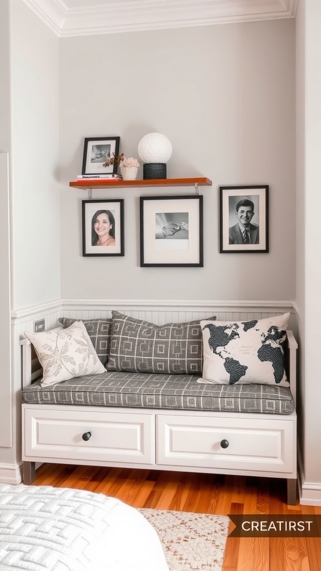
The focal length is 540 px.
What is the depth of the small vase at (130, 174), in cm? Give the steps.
Endpoints: (120, 172), (137, 172)
Real size ~ 10.7 cm
Apparent size = 137 - 120 = 17 px
Distance from the camera = focal length * real size / apparent size = 540 * 10.7 / 17 = 339.9 cm
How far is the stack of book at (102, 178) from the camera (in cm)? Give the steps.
Endpoints: (76, 178), (121, 177)
Real size ~ 28.3 cm
Apparent size = sqrt((121 - 76)**2 + (178 - 177)**2) = 45 px
Distance from the camera = focal length * real size / apparent size = 540 * 28.3 / 45 = 339.6 cm
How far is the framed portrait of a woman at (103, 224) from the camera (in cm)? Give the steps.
Endpoints: (103, 199), (103, 256)
Real size ~ 38.6 cm
Apparent size = 256 - 199 = 57 px
Distance from the camera = focal length * real size / apparent size = 540 * 38.6 / 57 = 365.7 cm
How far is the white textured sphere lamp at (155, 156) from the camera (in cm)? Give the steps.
Endpoints: (155, 132), (155, 179)
Real size ~ 29.2 cm
Apparent size = 179 - 132 = 47 px
Distance from the camera = focal length * real size / apparent size = 540 * 29.2 / 47 = 335.5 cm
